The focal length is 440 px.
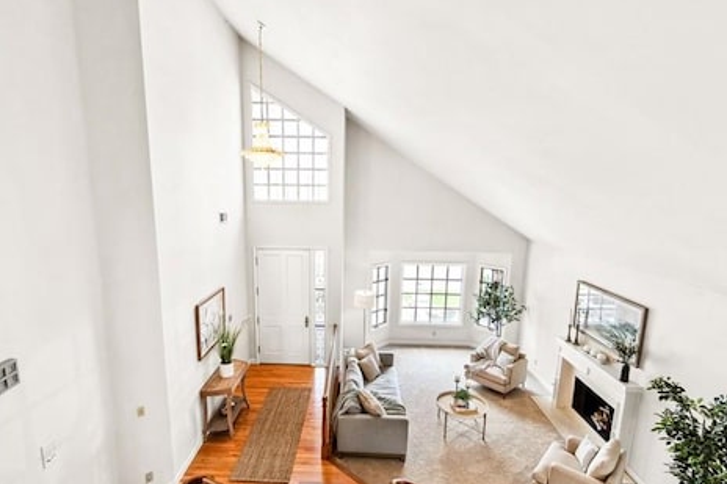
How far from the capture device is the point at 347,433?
17.3 ft

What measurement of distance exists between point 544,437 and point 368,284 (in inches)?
162

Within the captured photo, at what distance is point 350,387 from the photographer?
5.93m

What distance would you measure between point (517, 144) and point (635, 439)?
13.6ft

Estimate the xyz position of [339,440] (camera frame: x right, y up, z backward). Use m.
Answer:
(-0.31, -2.48, -5.30)

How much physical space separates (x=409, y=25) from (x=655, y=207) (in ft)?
6.33

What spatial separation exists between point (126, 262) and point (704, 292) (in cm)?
553

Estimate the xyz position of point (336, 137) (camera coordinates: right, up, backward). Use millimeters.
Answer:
(-487, 1757, -7520)

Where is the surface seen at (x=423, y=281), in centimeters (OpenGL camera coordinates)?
(125, -85, -933)

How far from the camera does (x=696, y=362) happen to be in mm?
4512

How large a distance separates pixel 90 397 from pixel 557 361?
257 inches

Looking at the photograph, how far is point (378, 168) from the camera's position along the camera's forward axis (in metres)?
8.62

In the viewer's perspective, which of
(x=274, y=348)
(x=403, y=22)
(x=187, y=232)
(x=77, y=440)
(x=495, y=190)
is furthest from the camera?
(x=274, y=348)

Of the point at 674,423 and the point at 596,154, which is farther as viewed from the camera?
the point at 674,423

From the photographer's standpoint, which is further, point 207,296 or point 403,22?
point 207,296

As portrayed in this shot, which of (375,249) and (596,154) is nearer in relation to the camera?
(596,154)

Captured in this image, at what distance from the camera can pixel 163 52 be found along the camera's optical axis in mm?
4269

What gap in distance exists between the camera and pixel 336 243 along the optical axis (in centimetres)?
770

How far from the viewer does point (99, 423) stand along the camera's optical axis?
3.78 metres

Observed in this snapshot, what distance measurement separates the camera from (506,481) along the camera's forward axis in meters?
5.14

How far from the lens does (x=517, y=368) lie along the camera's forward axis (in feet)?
24.6

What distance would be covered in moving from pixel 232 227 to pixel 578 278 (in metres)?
5.33

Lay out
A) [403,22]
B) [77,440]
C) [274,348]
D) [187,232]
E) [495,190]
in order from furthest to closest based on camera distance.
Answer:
[274,348]
[495,190]
[187,232]
[77,440]
[403,22]
